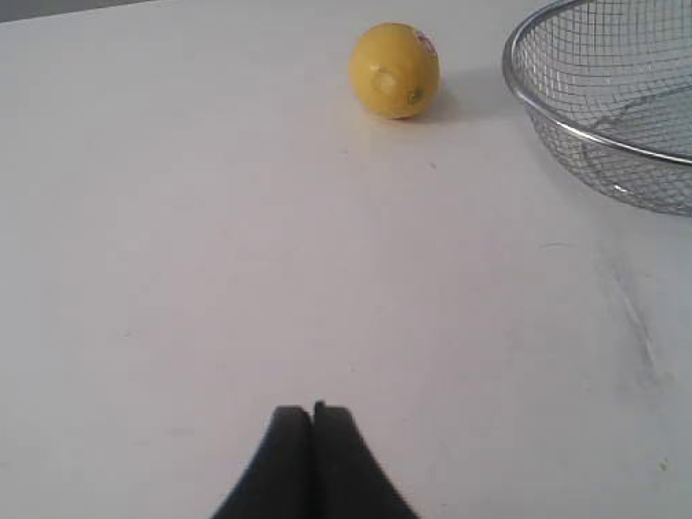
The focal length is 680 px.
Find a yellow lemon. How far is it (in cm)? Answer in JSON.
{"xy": [394, 61], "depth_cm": 41.2}
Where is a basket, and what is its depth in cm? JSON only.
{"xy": [626, 72], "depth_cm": 41.2}
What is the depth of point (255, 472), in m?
0.09
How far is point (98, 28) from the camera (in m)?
0.61
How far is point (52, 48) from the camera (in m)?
0.58
